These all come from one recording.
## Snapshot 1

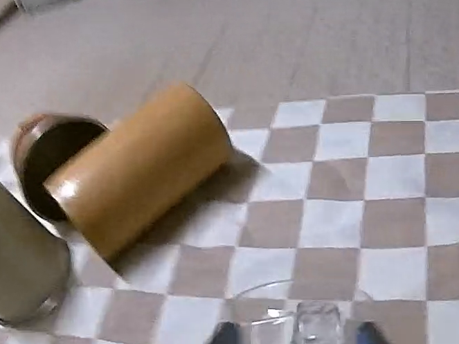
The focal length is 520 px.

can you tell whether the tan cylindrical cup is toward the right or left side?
Left.
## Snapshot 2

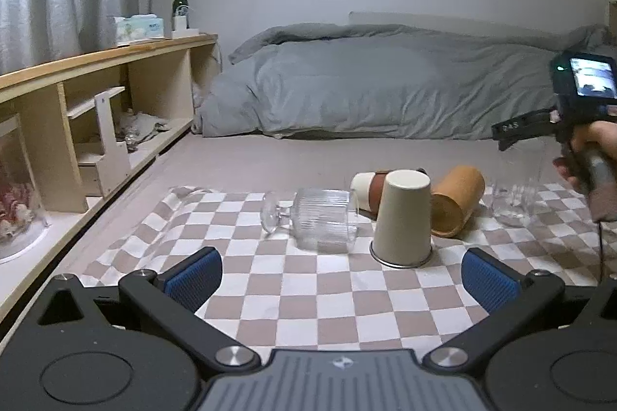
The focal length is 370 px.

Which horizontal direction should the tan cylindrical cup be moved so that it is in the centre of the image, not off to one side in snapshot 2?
Left.
